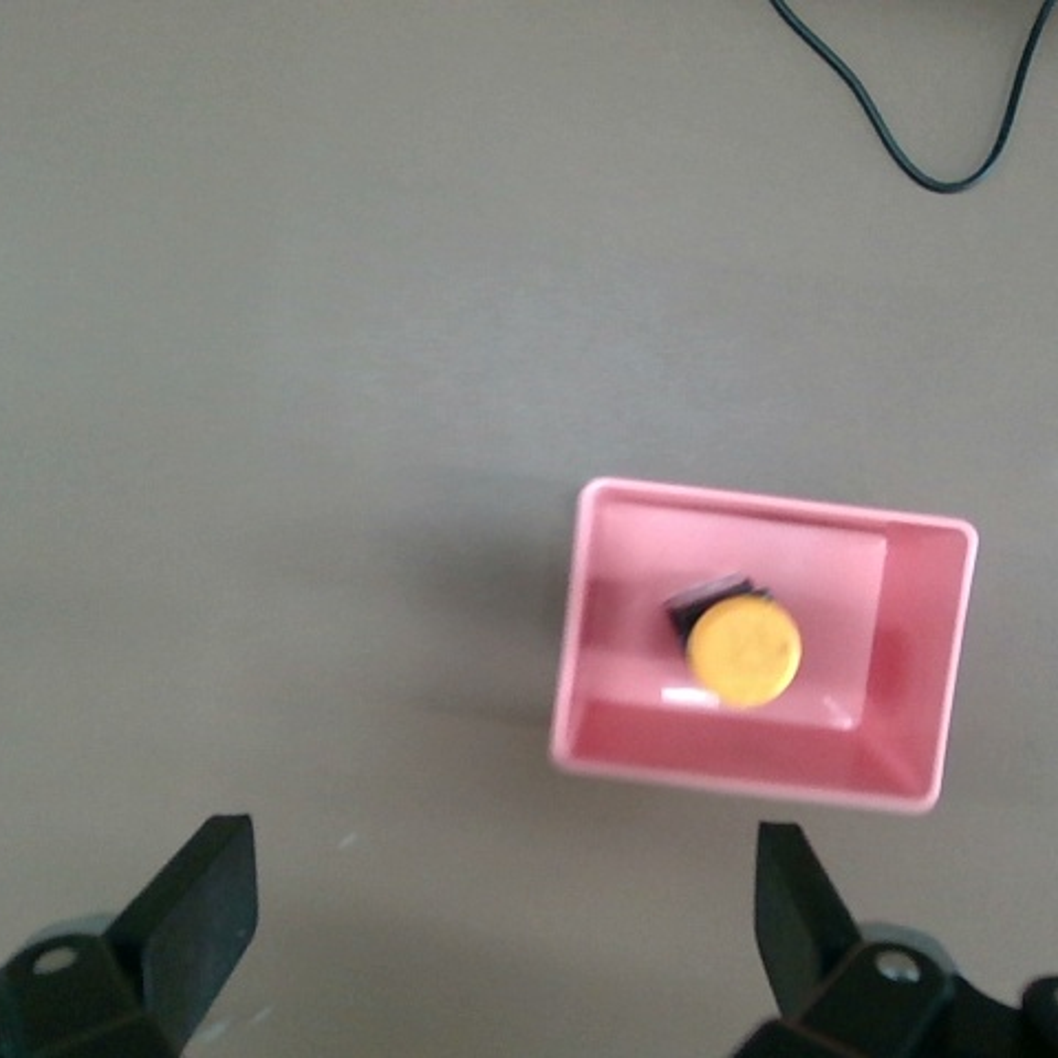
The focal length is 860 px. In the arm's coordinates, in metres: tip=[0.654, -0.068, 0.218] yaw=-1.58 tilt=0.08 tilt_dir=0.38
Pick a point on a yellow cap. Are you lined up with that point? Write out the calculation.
Yellow cap: pixel (743, 644)
Where the gripper would land: (557, 647)
Gap right in the image ≈ 0.069 m
Gap up in the image ≈ 0.015 m
Image right, in the arm's axes = (cos(yaw), sin(yaw)) = (cos(-1.58), sin(-1.58)) = (-0.009, -1.000)
Image up, in the arm's axes = (-sin(yaw), cos(yaw)) = (1.000, -0.009)
Move = gap right * image right + gap up * image up = 0.069 * (-0.009, -1.000) + 0.015 * (1.000, -0.009) = (0.014, -0.069) m
Target = tip + move = (0.654, -0.068) + (0.014, -0.069) = (0.668, -0.137) m
Length of the move = sqrt(0.014^2 + (-0.069)^2) = 0.070 m
Lined up (within 0.02 m)? 0.070 >= 0.02, so no
